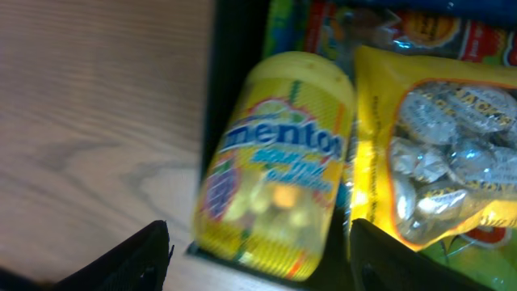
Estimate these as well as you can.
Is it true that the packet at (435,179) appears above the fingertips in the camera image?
yes
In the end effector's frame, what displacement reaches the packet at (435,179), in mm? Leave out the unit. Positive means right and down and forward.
[77, -11, 24]
